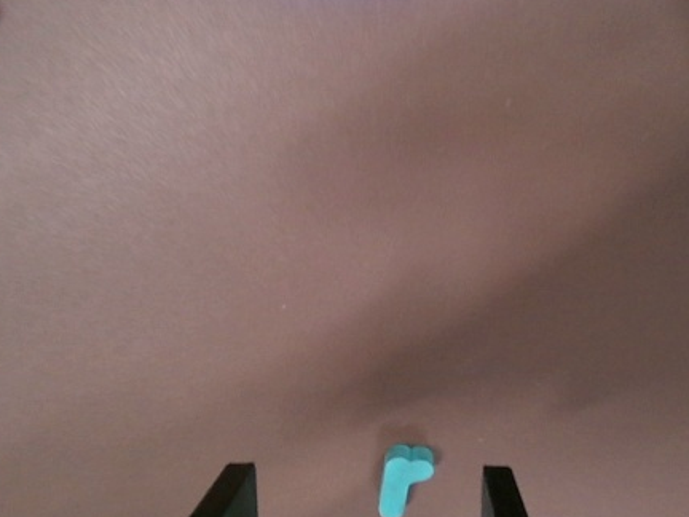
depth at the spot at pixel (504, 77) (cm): 17.7
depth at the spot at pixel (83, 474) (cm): 22.5
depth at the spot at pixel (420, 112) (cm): 18.2
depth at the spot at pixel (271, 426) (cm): 21.4
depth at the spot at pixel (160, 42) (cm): 18.3
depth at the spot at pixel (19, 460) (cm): 22.5
